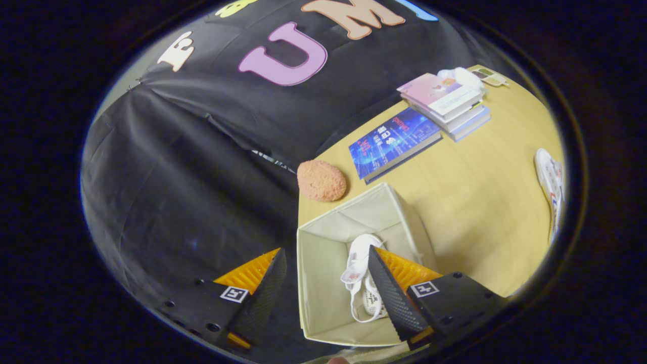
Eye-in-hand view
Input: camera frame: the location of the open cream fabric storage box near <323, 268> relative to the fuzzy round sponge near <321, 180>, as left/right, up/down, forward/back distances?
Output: right 1.2 cm, then down 20.1 cm, then back 20.2 cm
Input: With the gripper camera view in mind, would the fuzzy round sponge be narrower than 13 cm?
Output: no
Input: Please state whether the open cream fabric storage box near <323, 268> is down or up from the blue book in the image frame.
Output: down
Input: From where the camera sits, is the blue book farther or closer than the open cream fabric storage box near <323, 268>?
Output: farther
